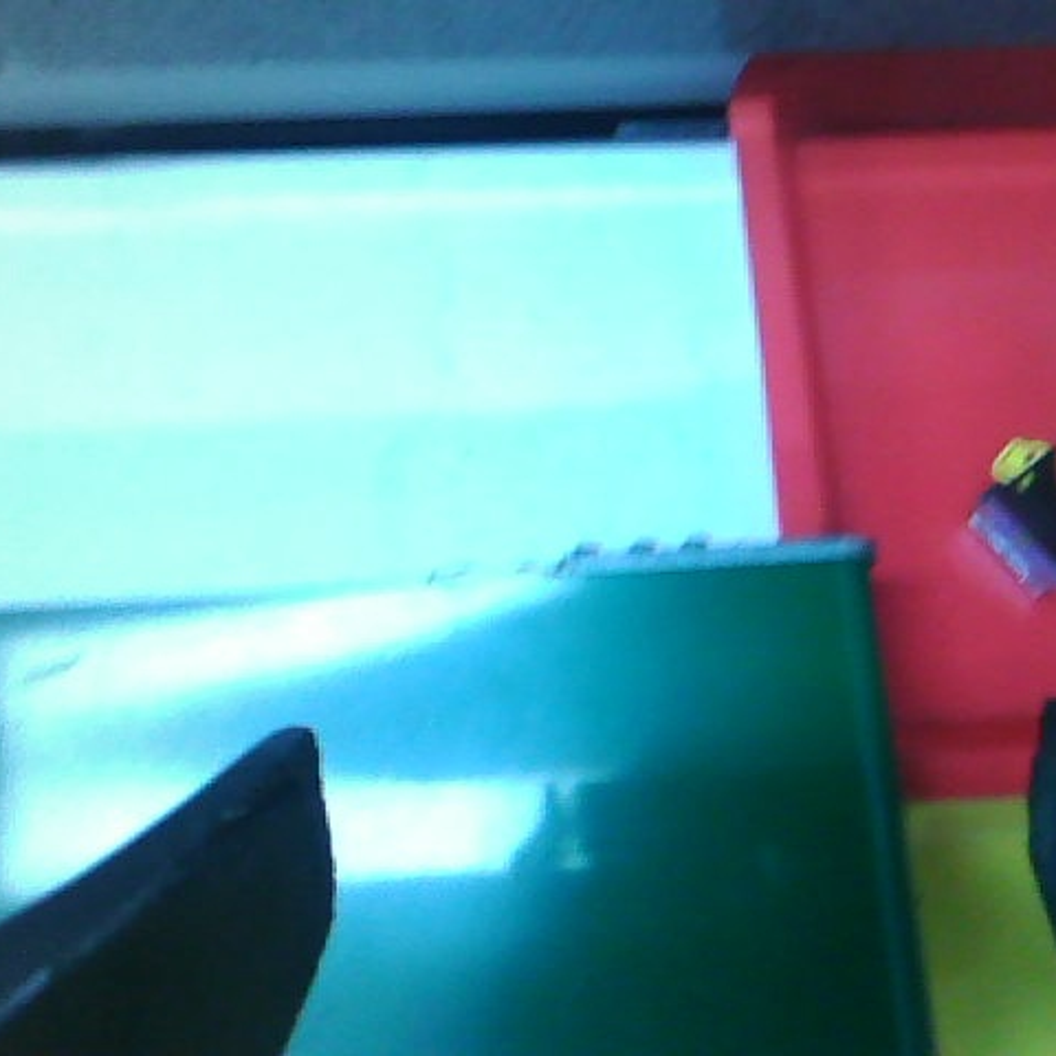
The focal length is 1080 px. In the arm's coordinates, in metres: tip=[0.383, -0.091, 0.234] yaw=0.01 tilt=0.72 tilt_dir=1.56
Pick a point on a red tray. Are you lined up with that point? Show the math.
Red tray: pixel (1002, 236)
Going straight down, the gripper lands at: (683, 859)
Gap right in the picture ≈ 0.114 m
Gap up in the picture ≈ 0.206 m
Picture right, in the arm's axes = (cos(yaw), sin(yaw)) = (cos(0.01), sin(0.01)) = (1.000, 0.010)
Picture up, in the arm's axes = (-sin(yaw), cos(yaw)) = (-0.010, 1.000)
Move = gap right × picture right + gap up × picture up = 0.114 × (1.000, 0.010) + 0.206 × (-0.010, 1.000) = (0.112, 0.207) m
Goal = tip + move = (0.383, -0.091) + (0.112, 0.207) = (0.495, 0.116) m
Distance to move = √(0.112² + 0.207²) = 0.235 m
Lined up (within 0.02 m)? 0.235 ≥ 0.02, so no
